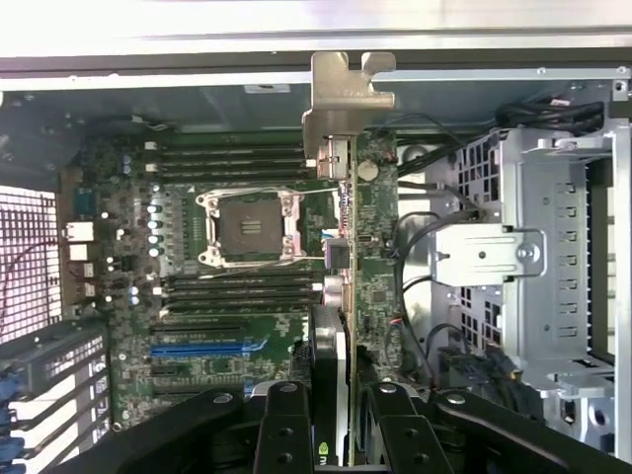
Does the CPU socket measure wider than 200 mm across? Answer in JSON.
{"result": false}
